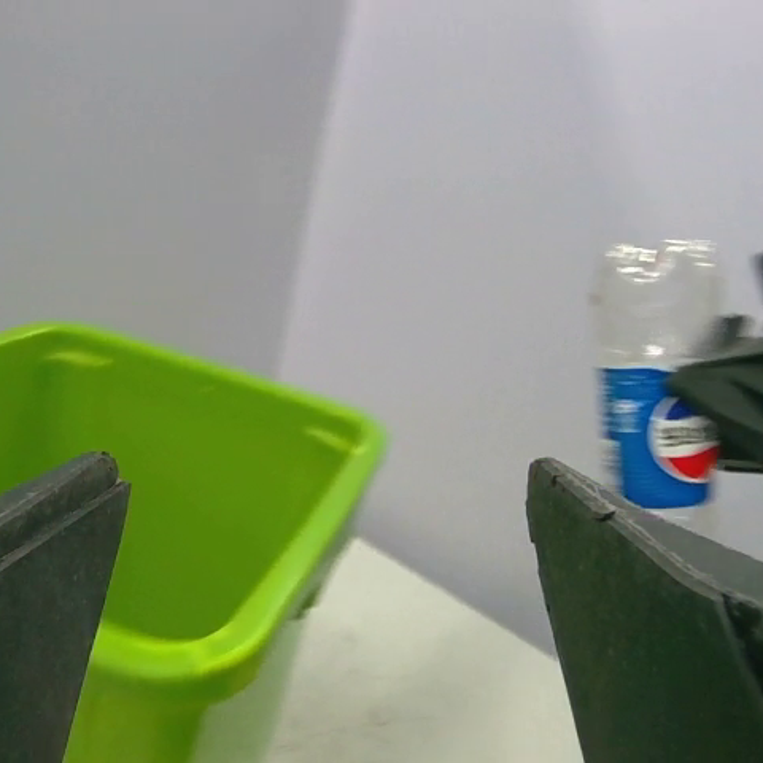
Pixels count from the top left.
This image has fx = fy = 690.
Depth from the camera, the bin near (247, 460) as reference: is the bottle near (658, 285) closer or farther?
A) farther
B) closer
B
In the camera image, is the bottle near (658, 285) up or down from the bin near (247, 460)?
A) down
B) up
B
The bottle near (658, 285) stays where it is. Does the bin near (247, 460) need to be moved left or right to reach it?
A) left
B) right
B
